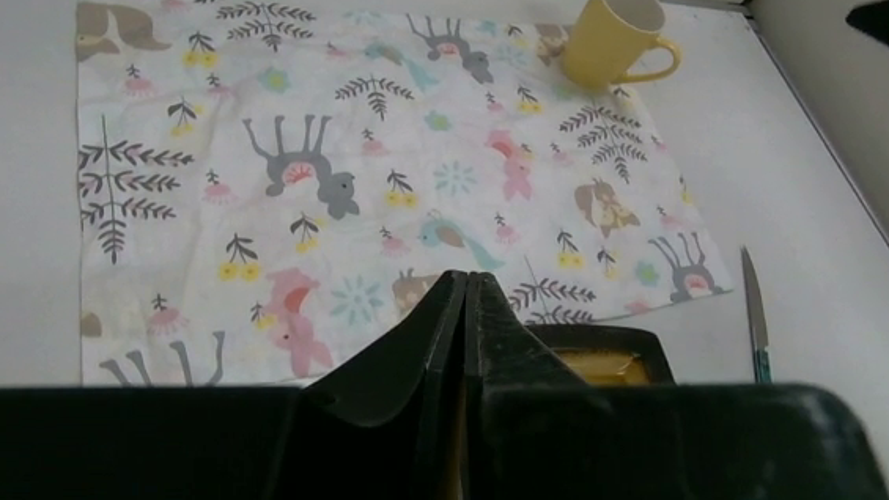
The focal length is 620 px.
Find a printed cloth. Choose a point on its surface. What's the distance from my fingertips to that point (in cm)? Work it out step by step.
Where the fingertips would meet: pixel (464, 282), depth ≈ 14.9 cm
Printed cloth: pixel (290, 162), depth ≈ 48.5 cm
Forward = object depth - fingertip depth = 48.5 - 14.9 = 33.6 cm
Right of the fingertips ≈ -15.1 cm
Down from the fingertips ≈ -5.7 cm
Total distance = sqrt(forward^2 + right^2 + down^2) = sqrt(33.6^2 + (-15.1)^2 + (-5.7)^2) = 37.3 cm
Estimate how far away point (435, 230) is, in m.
0.51
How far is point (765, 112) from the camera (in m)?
0.81
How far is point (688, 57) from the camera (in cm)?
80.4
